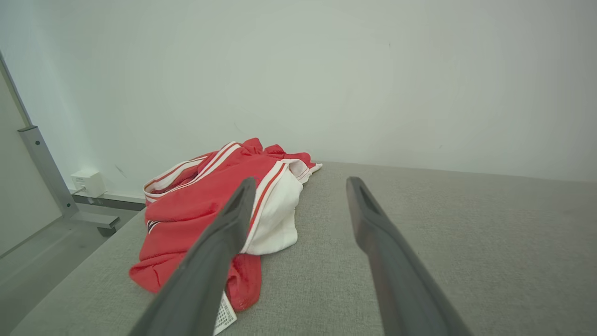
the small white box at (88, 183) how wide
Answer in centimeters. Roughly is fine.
Just about 10 centimeters.
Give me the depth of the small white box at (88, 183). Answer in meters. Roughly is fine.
It's 0.78 meters away.
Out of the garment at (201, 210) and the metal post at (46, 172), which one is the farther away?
The metal post is the farther one.
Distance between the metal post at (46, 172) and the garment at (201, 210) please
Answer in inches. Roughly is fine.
roughly 31 inches
